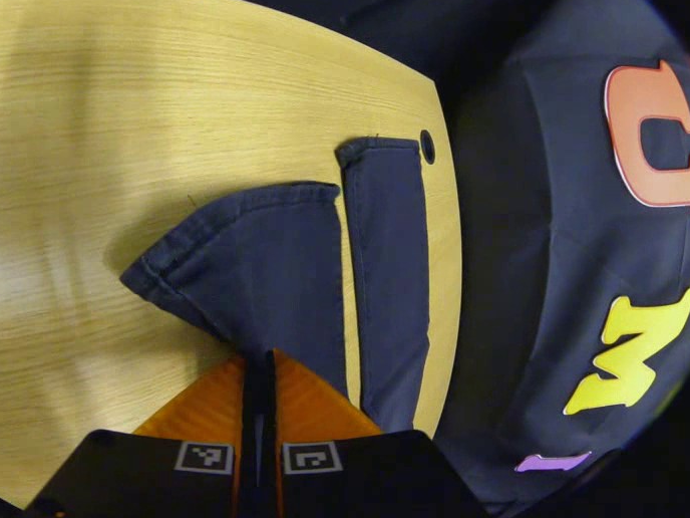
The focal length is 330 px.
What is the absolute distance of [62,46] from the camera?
2.94 inches

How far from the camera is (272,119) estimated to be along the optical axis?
0.191m

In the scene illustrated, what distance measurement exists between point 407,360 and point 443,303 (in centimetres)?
14.7

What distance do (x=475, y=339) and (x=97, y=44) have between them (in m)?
0.790

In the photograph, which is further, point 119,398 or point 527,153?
point 527,153

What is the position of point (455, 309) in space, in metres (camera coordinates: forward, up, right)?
(0.565, -0.107, 0.207)

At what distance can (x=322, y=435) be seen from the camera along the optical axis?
0.086m

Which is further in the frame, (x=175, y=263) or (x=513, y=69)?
(x=513, y=69)

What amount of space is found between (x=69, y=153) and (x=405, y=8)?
2.159ft

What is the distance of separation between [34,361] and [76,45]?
0.592ft

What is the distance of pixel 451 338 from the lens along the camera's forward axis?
1.886ft

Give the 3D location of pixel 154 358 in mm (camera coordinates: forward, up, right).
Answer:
(140, -63, -95)

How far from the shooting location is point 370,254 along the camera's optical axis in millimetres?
290

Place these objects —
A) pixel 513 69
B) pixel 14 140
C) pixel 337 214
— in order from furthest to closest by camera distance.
pixel 513 69 → pixel 337 214 → pixel 14 140

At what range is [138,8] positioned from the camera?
100mm

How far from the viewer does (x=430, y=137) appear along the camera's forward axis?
1.420ft

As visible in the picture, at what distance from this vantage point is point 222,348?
17.4cm

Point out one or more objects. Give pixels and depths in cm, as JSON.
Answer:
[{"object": "light wooden table", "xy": [27, 162], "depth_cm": 7.9}]
